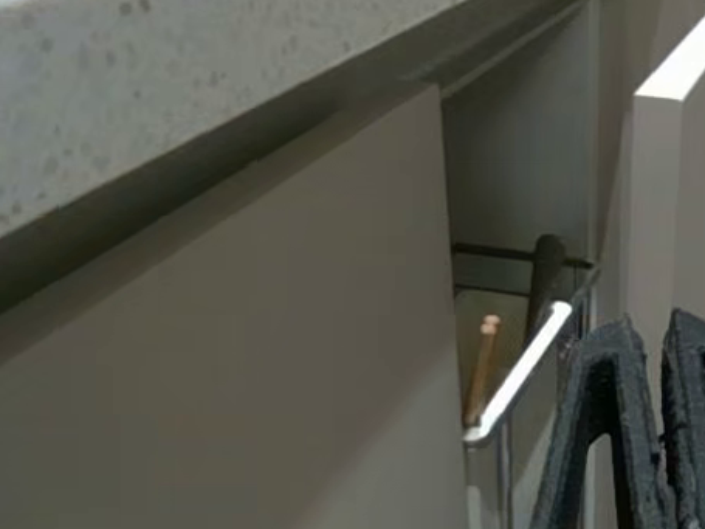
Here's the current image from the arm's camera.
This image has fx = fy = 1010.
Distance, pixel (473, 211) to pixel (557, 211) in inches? Approx. 2.6 in.
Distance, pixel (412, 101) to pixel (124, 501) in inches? Approx. 8.2 in.
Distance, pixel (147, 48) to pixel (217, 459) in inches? Approx. 5.1 in.
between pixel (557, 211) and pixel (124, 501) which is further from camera Pixel (557, 211).
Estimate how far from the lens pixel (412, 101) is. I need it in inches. Approx. 16.3 in.
